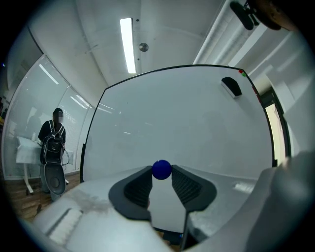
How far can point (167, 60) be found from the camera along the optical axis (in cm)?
150.3

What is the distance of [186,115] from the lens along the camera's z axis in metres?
0.287

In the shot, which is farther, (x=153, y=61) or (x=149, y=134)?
(x=153, y=61)

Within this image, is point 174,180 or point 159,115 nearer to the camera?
point 174,180

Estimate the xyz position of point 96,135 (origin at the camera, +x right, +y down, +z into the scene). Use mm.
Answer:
(-439, 66, 429)

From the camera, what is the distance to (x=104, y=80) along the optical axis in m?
2.193

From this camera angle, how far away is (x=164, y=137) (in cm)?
28.6

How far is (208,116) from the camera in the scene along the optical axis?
25.8cm

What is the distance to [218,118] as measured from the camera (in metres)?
0.243

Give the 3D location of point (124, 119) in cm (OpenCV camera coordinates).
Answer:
(-18.6, -4.3, 38.3)

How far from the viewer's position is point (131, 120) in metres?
0.364

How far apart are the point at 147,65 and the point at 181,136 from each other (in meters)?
2.252

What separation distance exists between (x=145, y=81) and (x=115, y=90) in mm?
275

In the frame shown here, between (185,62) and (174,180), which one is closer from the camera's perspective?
(174,180)

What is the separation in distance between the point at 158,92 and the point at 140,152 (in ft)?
1.003

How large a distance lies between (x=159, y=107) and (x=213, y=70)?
15.41 inches

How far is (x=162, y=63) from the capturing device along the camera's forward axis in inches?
62.46
